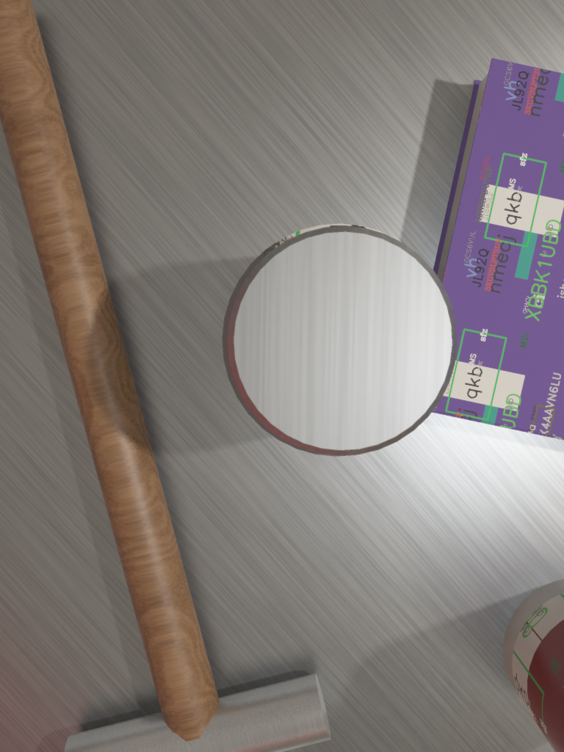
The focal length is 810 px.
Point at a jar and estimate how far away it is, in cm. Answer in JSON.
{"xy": [339, 340], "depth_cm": 24.3}
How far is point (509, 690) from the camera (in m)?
0.361
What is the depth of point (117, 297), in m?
0.351
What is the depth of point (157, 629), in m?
0.334
